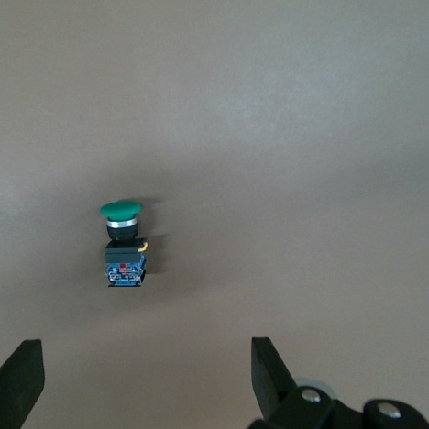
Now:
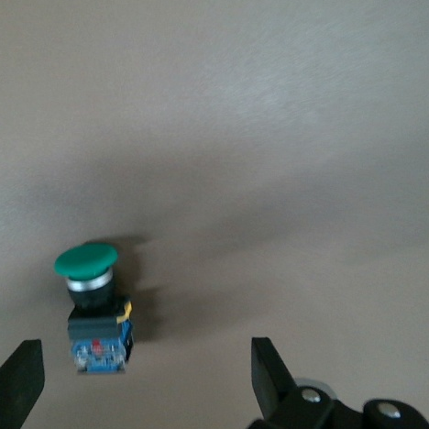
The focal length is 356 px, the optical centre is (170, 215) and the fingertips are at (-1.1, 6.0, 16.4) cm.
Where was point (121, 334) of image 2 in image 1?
[140, 261]
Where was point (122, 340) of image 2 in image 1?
[140, 265]
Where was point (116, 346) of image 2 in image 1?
[136, 269]
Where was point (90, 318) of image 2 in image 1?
[120, 248]
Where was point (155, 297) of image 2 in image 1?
[164, 241]
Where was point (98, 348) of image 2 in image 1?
[124, 269]
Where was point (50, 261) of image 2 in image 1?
[94, 211]
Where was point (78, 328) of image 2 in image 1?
[112, 254]
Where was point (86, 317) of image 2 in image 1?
[118, 247]
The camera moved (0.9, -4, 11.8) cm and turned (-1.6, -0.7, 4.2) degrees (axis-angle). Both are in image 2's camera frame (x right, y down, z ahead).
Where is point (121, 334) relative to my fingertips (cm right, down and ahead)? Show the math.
In image 1: (140, 261)
Lens distortion: small
With the camera's turn undone = (140, 261) rotated by (1.6, 0.7, -4.2) degrees = (148, 253)
Disparity in y = 253 - 334 = -81 px
Pixels from centre = 253 - 215 = 38 px
Depth = (focal length * move down - pixels from centre * move ahead) / disparity = (356 * (-4) - 38 * 11.8) / (-81) = (-1424 - 448.4) / (-81) = -1872.4 / (-81) = 23.1 cm
Right of the camera = (x - centre x) * depth / focal length = (121 - 170) * 23.1 / 356 = -3.2 cm
Down from the camera = (y - centre y) * depth / focal length = (334 - 215) * 23.1 / 356 = 7.7 cm
From the fingertips = (right, down, depth) - fingertips = (-3.2, 7.7, 23.1) - (-1.1, 6.0, 16.4) = (-2.1, 1.7, 6.7) cm
Would closing now pinch that exact spot? no
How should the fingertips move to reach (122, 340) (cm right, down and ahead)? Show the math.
In image 1: (140, 265)
Lens distortion: small
With the camera's turn undone = (140, 265) rotated by (1.6, 0.7, -4.2) degrees = (148, 257)
Disparity in y = 257 - 340 = -83 px
Pixels from centre = 257 - 215 = 42 px
Depth = (focal length * move down - pixels from centre * move ahead) / disparity = (356 * (-4) - 42 * 11.8) / (-83) = (-1424 - 495.6) / (-83) = -1919.6 / (-83) = 23.1 cm
Right of the camera = (x - centre x) * depth / focal length = (122 - 170) * 23.1 / 356 = -3.1 cm
Down from the camera = (y - centre y) * depth / focal length = (340 - 215) * 23.1 / 356 = 8.1 cm
From the fingertips = (right, down, depth) - fingertips = (-3.1, 8.1, 23.1) - (-1.1, 6.0, 16.4) = (-2.0, 2.1, 6.7) cm
Would closing now pinch that exact spot? no
